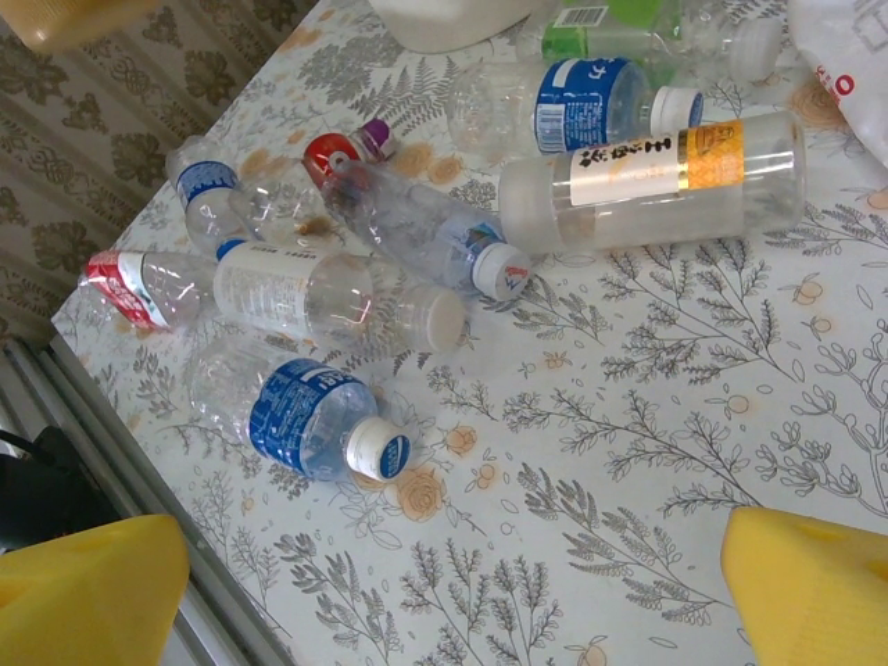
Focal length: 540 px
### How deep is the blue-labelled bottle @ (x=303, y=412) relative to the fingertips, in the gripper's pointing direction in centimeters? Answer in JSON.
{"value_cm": 17.9}

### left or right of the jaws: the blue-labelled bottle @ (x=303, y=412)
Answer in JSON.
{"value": "left"}

